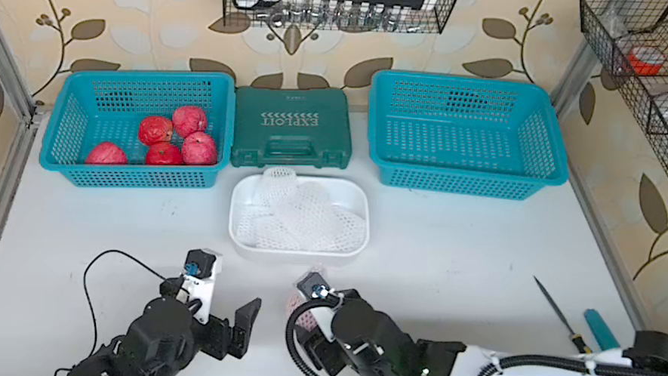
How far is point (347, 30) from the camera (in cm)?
113.8
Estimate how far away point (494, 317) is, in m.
0.91
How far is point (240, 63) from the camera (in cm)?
117.4
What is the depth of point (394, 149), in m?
1.16
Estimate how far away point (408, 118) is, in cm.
120.4
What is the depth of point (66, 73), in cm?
118.7
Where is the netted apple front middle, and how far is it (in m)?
(154, 130), 1.117 m
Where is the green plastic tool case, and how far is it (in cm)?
(272, 127), 113.4 cm
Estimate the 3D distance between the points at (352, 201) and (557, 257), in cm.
37.4
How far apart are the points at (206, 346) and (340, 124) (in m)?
0.56
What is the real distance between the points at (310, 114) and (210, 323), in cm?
55.6
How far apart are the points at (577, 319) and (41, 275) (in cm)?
91.5
